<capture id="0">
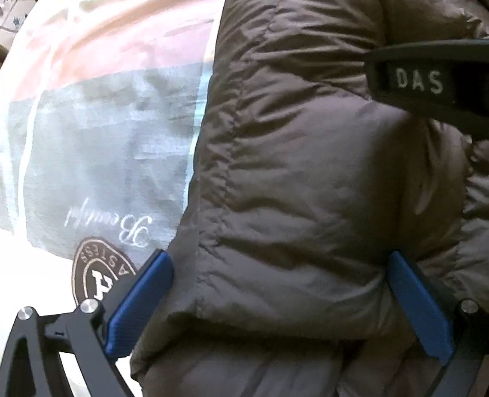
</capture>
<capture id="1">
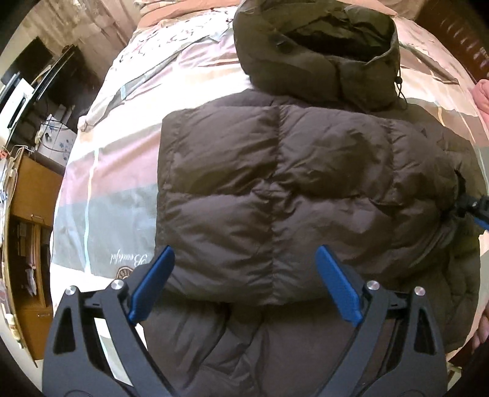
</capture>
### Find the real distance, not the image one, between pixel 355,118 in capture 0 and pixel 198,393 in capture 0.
15 centimeters

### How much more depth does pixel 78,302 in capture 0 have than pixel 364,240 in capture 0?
8 centimeters farther.

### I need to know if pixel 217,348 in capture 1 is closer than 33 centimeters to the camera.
yep

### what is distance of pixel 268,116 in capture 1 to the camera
Somewhere near 18 centimeters.

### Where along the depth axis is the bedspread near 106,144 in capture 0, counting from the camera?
Around 17 centimeters.

